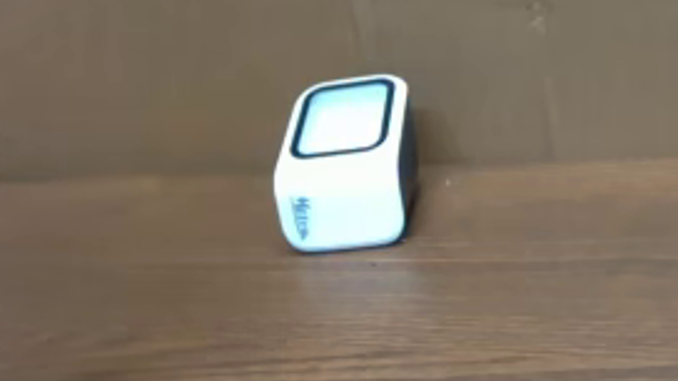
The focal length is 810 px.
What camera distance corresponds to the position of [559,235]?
524 millimetres

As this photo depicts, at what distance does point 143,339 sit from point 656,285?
317mm

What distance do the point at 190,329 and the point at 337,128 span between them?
17.5cm

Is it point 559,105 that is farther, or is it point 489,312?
point 559,105

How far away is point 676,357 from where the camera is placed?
1.251 feet

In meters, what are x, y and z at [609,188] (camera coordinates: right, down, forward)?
(0.197, -0.002, 0.568)

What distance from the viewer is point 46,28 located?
2.660ft

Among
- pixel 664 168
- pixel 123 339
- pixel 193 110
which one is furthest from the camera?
pixel 193 110

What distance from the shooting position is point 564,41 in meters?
0.595

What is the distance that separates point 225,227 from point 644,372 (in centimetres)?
37.4

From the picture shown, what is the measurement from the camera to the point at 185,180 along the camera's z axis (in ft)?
2.601

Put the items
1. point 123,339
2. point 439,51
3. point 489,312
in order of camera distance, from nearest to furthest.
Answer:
point 489,312
point 123,339
point 439,51

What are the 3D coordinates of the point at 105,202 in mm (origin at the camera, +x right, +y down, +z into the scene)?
(-213, 12, 783)

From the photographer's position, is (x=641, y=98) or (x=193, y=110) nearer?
(x=641, y=98)

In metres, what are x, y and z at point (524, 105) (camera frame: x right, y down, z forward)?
(0.149, -0.067, 0.631)

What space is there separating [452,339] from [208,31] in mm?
402

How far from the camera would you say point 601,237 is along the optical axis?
0.506 metres

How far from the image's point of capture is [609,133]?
610 mm

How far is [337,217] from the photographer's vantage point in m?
0.562

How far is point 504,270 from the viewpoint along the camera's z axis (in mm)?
500

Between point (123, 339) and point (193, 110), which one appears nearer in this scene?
point (123, 339)

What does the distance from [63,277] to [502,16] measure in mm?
390

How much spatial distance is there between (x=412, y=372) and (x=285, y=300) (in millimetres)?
130
